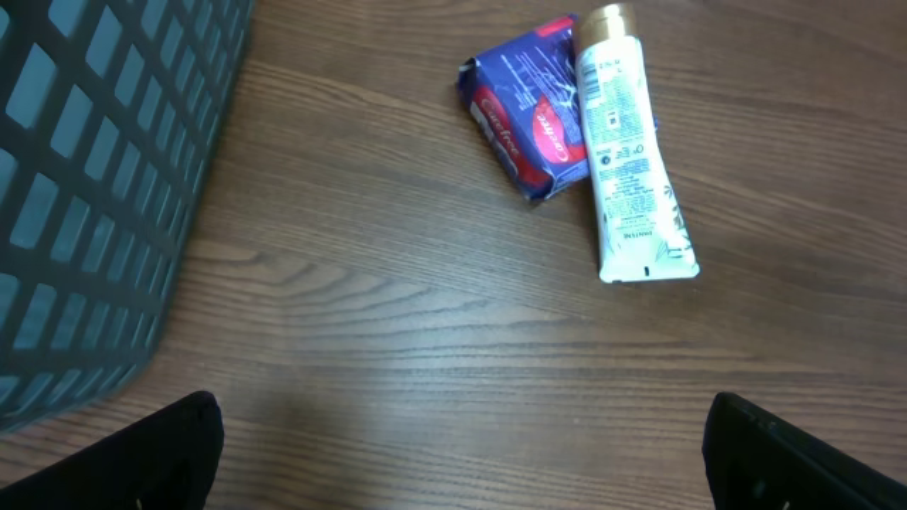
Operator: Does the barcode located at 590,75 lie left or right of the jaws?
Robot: Right, no doubt.
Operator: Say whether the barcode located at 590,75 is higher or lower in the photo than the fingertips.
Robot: In the photo, the barcode located at 590,75 appears higher than the fingertips.
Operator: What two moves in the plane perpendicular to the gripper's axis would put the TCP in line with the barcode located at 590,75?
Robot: You'd move 10.1 cm right and 4.2 cm up.
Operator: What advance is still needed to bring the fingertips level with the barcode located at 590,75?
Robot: Around 29.9 cm forward.
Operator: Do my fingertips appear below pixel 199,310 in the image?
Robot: Yes.
